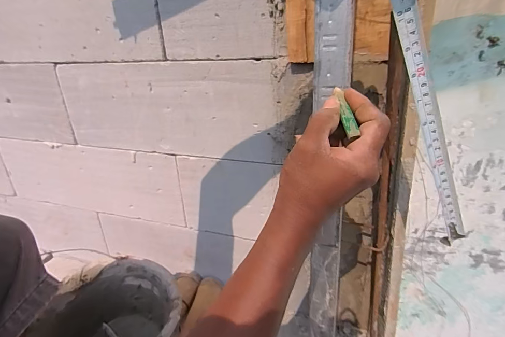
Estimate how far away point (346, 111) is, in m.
0.273
